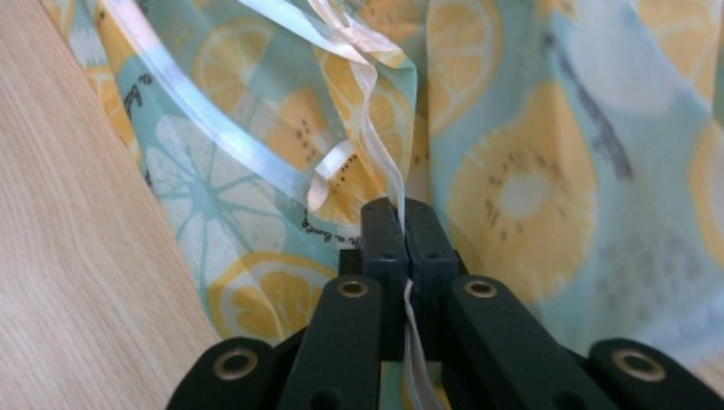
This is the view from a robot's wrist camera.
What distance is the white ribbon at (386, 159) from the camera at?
110 mm.
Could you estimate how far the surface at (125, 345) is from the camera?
107 mm.
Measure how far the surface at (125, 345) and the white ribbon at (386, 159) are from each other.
94 mm.
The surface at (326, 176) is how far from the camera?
110 mm.
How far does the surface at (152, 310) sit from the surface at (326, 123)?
79 mm.
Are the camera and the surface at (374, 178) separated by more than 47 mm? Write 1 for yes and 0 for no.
1
